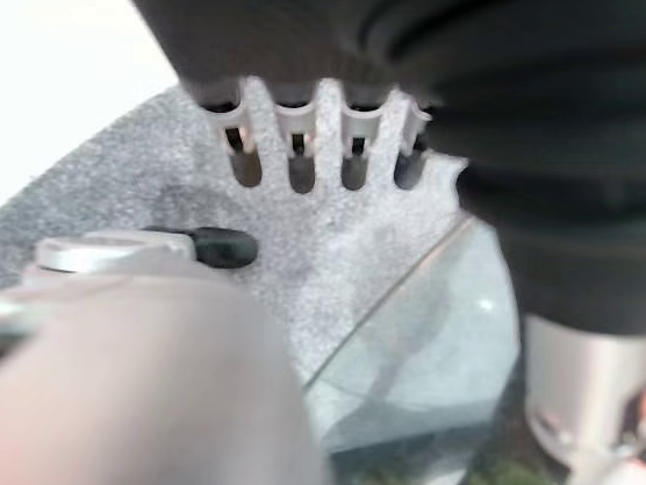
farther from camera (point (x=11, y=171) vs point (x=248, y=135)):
point (x=11, y=171)
